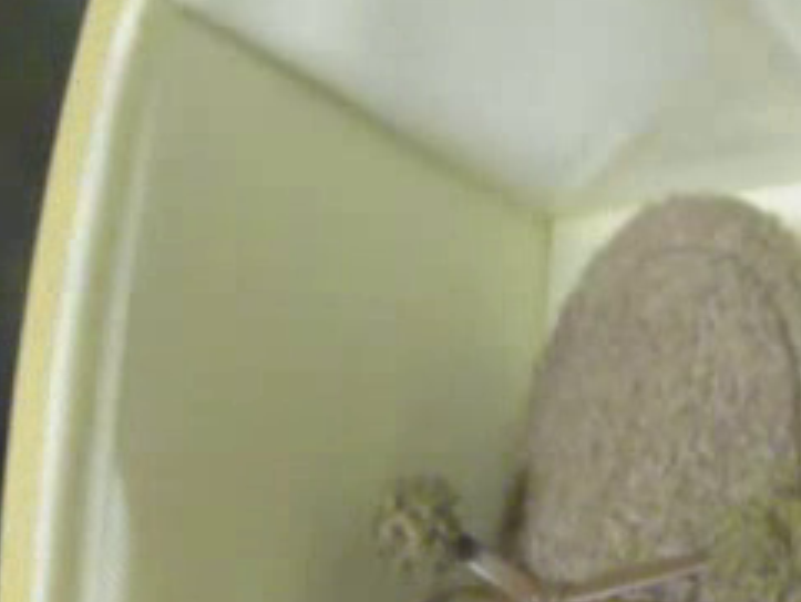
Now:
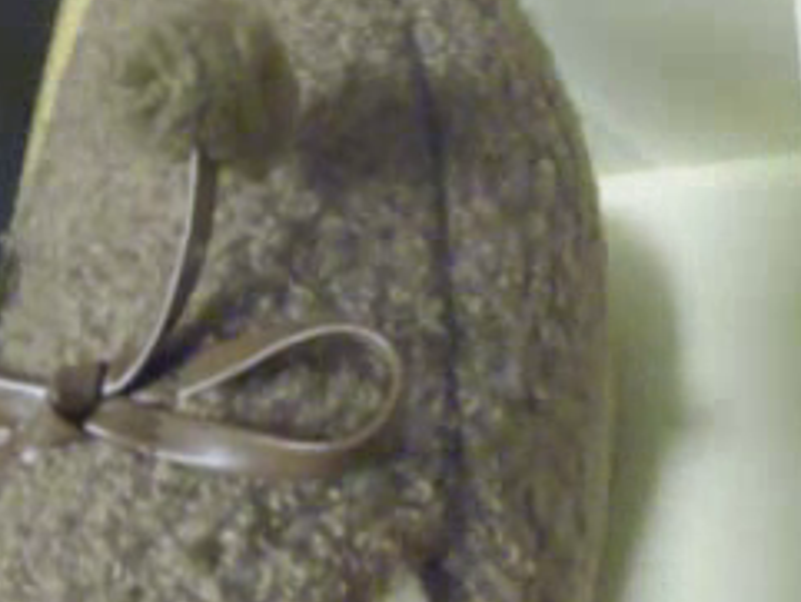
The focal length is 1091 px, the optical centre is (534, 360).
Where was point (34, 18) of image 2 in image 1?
[47, 23]
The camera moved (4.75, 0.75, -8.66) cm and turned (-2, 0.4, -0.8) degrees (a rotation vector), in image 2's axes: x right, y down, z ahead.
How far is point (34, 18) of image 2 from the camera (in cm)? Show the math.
Match in image 1: (47, 23)
Lens distortion: too large to triangulate
Depth by eye ≈ 76.6 cm
